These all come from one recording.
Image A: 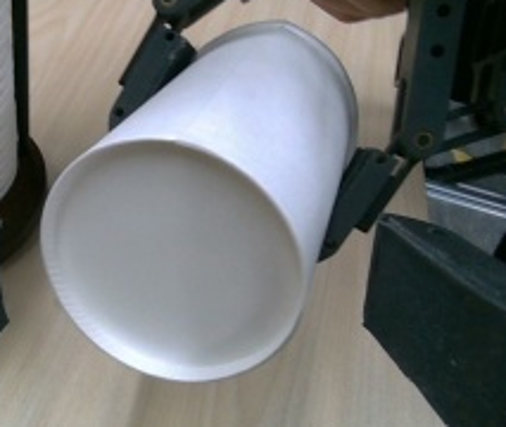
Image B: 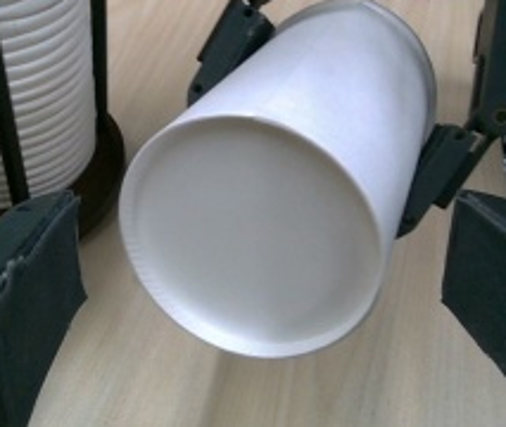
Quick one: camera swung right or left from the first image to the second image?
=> left
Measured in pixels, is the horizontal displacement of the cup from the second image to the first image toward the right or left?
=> left
